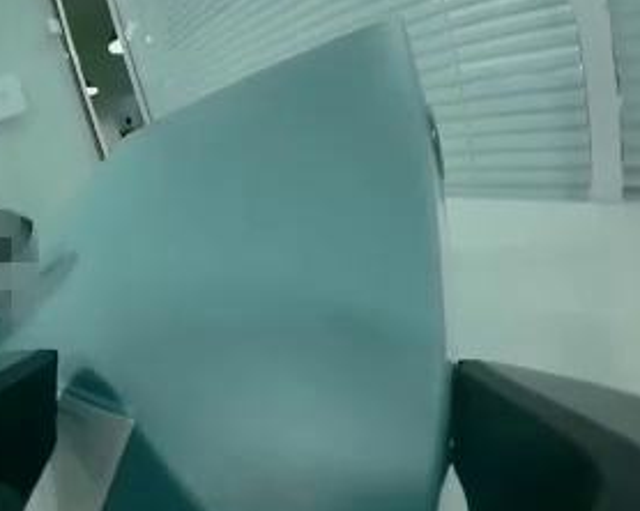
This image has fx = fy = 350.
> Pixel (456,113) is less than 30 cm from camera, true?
Nope
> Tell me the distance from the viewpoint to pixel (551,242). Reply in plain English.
31.7 cm, roughly.
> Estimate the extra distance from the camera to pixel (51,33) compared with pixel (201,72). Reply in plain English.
Close to 47.2 cm.
